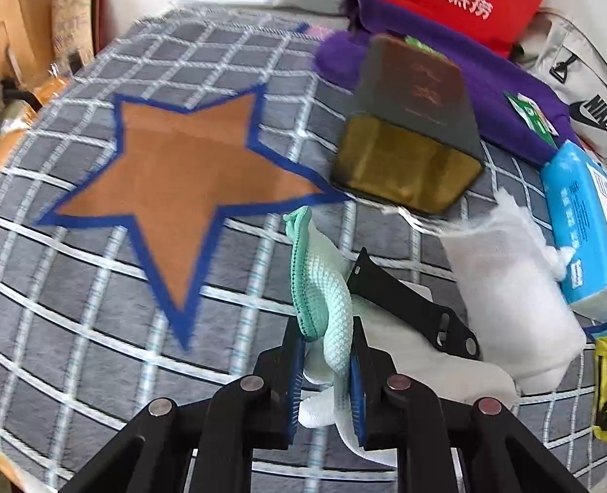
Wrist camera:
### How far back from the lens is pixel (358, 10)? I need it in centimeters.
~27.5 centimeters

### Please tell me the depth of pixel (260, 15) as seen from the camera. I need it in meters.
~0.281 meters

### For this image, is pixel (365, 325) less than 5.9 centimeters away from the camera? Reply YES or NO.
NO

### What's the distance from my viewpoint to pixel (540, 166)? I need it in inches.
~9.4 inches

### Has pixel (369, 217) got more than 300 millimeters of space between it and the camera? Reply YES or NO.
NO

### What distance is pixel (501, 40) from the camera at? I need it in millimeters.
~292 millimeters

